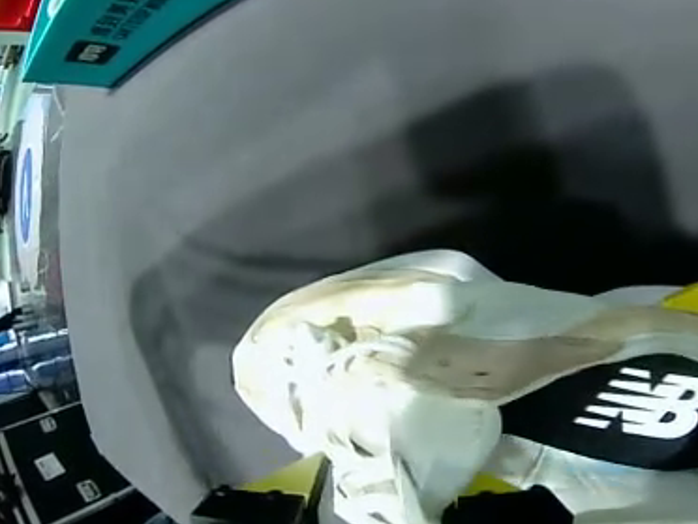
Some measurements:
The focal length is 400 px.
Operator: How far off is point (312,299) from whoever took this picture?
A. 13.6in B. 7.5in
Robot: B
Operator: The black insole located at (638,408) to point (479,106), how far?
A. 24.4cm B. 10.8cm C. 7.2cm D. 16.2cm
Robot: D
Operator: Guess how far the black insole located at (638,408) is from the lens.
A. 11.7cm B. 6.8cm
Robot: A
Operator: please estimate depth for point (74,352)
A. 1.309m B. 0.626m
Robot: B
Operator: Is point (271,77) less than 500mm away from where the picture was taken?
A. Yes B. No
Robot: A
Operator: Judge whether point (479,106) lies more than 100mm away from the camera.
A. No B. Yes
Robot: B
